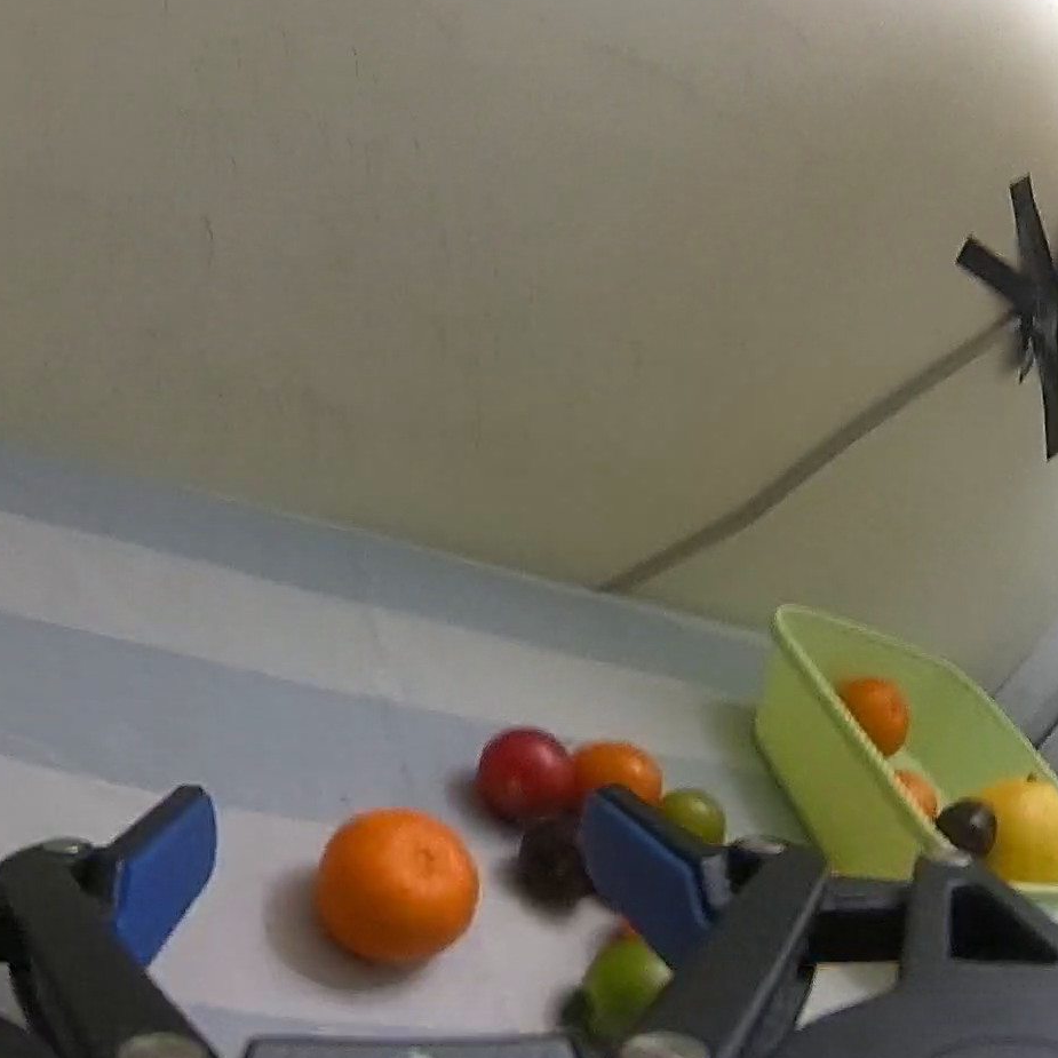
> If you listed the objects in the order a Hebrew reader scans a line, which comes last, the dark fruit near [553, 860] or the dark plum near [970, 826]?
The dark fruit.
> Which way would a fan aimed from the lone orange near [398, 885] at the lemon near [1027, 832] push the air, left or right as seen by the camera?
Right.
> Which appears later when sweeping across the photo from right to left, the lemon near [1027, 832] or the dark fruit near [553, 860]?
The dark fruit.
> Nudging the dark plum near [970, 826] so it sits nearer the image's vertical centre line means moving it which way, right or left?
Left.
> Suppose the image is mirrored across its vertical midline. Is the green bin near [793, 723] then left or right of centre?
Left.
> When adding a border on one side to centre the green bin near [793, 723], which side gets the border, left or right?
Right.
